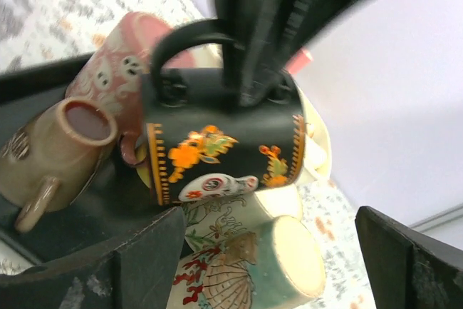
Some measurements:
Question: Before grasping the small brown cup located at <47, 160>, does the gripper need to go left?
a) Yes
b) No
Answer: a) Yes

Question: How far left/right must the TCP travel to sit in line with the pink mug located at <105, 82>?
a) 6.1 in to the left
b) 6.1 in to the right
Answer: a) 6.1 in to the left

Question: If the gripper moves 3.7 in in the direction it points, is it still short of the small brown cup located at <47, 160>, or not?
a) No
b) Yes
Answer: a) No

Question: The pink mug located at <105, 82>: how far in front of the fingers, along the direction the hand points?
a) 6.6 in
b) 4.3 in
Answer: a) 6.6 in

